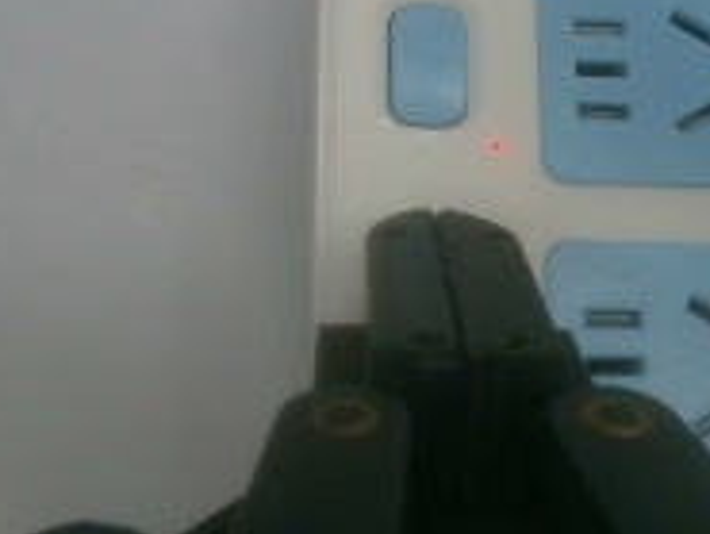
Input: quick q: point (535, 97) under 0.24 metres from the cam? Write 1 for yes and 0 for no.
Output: 1
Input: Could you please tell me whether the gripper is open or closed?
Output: The gripper is closed, with its two fingers together.
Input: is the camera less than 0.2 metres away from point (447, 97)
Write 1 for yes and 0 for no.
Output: 1
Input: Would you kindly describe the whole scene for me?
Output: A dark gripper reaches in from the bottom of the view over a white power strip with blue socket panels. A blue button and a glowing red dot are near the top of the strip. A plain grey surface fills the left side, and the picture is a little blurry.
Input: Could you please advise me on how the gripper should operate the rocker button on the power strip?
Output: Press gently with closed fingertips.
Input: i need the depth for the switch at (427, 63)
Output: ~0.119 metres
